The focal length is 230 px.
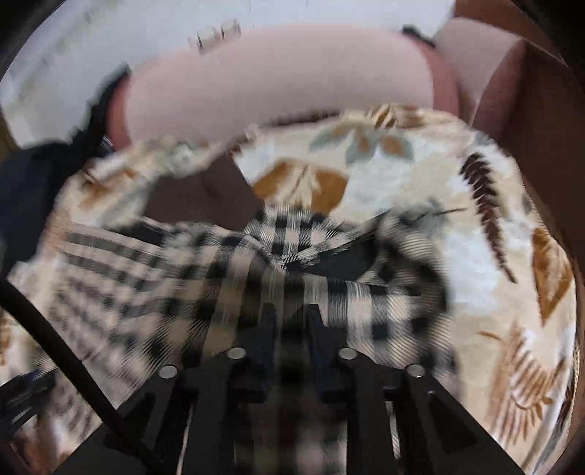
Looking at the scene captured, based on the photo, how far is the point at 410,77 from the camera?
28.5cm

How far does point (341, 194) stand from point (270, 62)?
0.289m

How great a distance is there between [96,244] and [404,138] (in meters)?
0.479

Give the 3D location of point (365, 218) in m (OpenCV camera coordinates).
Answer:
(0.082, -0.035, 0.228)

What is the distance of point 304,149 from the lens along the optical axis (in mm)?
317

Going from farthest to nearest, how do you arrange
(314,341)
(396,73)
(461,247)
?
(396,73) > (461,247) > (314,341)

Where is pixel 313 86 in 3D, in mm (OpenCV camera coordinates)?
(44, -288, 316)

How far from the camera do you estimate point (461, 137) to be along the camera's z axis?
10.63 inches

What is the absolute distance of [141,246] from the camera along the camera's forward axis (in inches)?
8.23

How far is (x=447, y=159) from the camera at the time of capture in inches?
10.99

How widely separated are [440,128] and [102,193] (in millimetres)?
661

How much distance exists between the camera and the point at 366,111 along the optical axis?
332 mm

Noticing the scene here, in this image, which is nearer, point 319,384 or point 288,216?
point 319,384

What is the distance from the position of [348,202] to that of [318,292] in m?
0.132

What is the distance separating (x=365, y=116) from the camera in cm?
32.7

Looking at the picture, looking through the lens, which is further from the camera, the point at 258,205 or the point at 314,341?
the point at 258,205

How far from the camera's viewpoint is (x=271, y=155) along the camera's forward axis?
0.314m

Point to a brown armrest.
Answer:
[530, 110]

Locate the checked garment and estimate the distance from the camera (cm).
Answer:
[293,241], 21.4 cm
